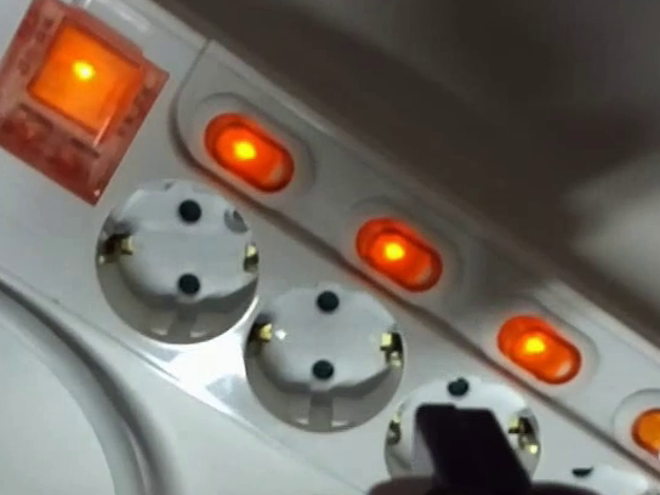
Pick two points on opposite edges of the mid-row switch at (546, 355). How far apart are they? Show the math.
True size ≈ 2.3 cm
Opposite edges: (503, 322), (575, 377)
Size in the image = √((575 - 503)² + (377 - 322)²) = 91 px
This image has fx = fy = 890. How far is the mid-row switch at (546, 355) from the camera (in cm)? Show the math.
Distance from the camera = focal length × true size / size in the image = 890 × 2.3 / 91 = 22.5 cm
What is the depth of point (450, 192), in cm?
23.7
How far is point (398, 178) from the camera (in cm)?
20.7
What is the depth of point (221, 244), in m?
0.23
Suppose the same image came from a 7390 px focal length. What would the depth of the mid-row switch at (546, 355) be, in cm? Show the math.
Distance from the camera = focal length × true size / size in the image = 7390 × 2.3 / 91 = 186.8 cm
